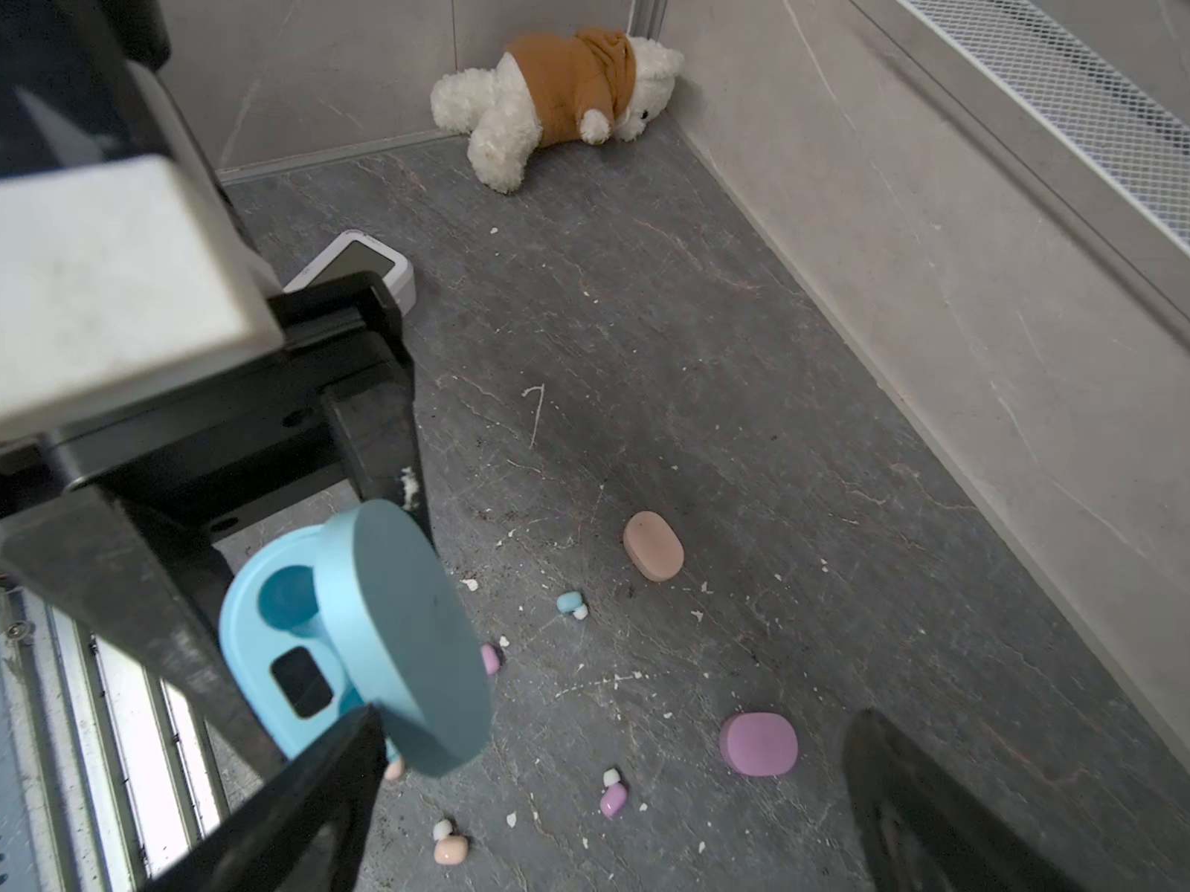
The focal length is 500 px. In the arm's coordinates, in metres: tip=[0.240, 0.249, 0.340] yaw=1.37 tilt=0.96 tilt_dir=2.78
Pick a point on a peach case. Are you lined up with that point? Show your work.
Peach case: pixel (654, 545)
Going straight down, the gripper lands at: (515, 727)
Offset right in the image ≈ 0.106 m
Offset up in the image ≈ 0.132 m
Image right, in the arm's axes = (cos(yaw), sin(yaw)) = (cos(1.37), sin(1.37)) = (0.199, 0.980)
Image up, in the arm's axes = (-sin(yaw), cos(yaw)) = (-0.980, 0.199)
Move = offset right × image right + offset up × image up = 0.106 × (0.199, 0.980) + 0.132 × (-0.980, 0.199) = (-0.108, 0.130) m
Goal = tip + move = (0.240, 0.249) + (-0.108, 0.130) = (0.132, 0.379) m
Length of the move = √((-0.108)² + 0.130²) = 0.169 m
Lined up (within 0.02 m)? 0.169 ≥ 0.02, so no
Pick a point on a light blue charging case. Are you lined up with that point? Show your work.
Light blue charging case: pixel (283, 618)
Going straight down, the gripper lands at: (515, 727)
Offset right in the image ≈ -0.071 m
Offset up in the image ≈ 0.023 m
Image right, in the arm's axes = (cos(yaw), sin(yaw)) = (cos(1.37), sin(1.37)) = (0.199, 0.980)
Image up, in the arm's axes = (-sin(yaw), cos(yaw)) = (-0.980, 0.199)
Move = offset right × image right + offset up × image up = -0.071 × (0.199, 0.980) + 0.023 × (-0.980, 0.199) = (-0.037, -0.065) m
Goal = tip + move = (0.240, 0.249) + (-0.037, -0.065) = (0.203, 0.184) m
Length of the move = √((-0.037)² + (-0.065)²) = 0.075 m
Lined up (within 0.02 m)? 0.075 ≥ 0.02, so no
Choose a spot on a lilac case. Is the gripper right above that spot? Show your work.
Lilac case: pixel (758, 744)
Going straight down, the gripper lands at: (515, 727)
Offset right in the image ≈ 0.185 m
Offset up in the image ≈ -0.012 m
Image right, in the arm's axes = (cos(yaw), sin(yaw)) = (cos(1.37), sin(1.37)) = (0.199, 0.980)
Image up, in the arm's axes = (-sin(yaw), cos(yaw)) = (-0.980, 0.199)
Move = offset right × image right + offset up × image up = 0.185 × (0.199, 0.980) + (-0.012) × (-0.980, 0.199) = (0.049, 0.179) m
Goal = tip + move = (0.240, 0.249) + (0.049, 0.179) = (0.289, 0.428) m
Length of the move = √(0.049² + 0.179²) = 0.186 m
Lined up (within 0.02 m)? 0.186 ≥ 0.02, so no
